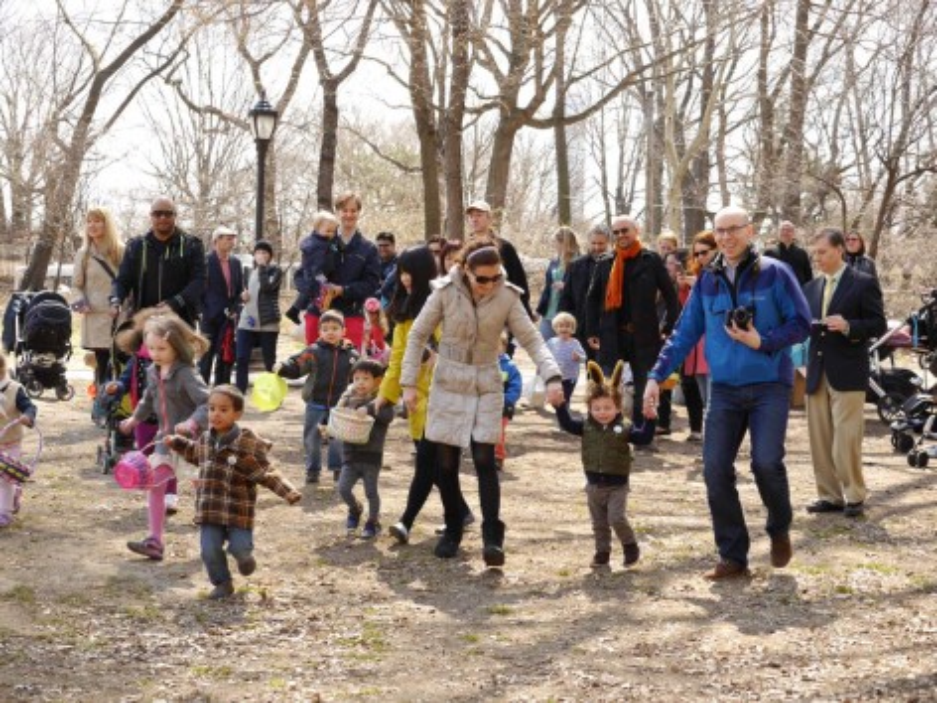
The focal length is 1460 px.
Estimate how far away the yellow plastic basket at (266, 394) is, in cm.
987.5
